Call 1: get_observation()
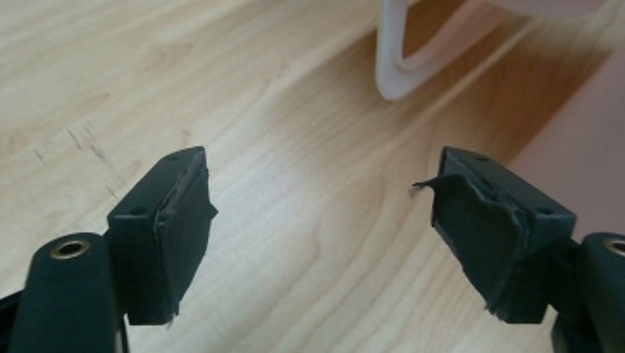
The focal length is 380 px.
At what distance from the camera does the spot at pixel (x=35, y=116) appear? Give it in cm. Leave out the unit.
21.8
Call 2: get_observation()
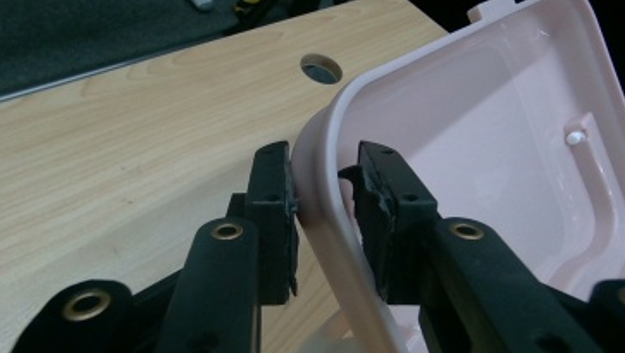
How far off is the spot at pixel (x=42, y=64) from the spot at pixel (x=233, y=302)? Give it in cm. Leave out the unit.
131.1
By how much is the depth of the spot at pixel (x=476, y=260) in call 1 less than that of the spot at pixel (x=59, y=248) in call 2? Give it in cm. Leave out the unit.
14.3
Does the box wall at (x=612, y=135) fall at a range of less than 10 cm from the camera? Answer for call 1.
Nope.
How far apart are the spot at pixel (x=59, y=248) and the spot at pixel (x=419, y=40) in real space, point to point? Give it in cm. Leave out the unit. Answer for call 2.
47.6
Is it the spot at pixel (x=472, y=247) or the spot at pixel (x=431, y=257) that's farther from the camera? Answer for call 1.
spot at pixel (x=431, y=257)
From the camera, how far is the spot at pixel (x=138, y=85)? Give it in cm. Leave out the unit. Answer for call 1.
23.7
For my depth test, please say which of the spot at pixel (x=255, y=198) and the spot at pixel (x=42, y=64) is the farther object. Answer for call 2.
spot at pixel (x=42, y=64)
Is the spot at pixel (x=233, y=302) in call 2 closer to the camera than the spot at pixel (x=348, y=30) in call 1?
Yep.
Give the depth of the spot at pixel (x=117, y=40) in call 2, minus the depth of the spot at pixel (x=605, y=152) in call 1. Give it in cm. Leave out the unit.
95.5
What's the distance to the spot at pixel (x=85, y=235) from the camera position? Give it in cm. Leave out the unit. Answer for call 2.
24.2
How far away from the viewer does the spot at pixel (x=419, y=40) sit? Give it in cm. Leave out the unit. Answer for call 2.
51.3
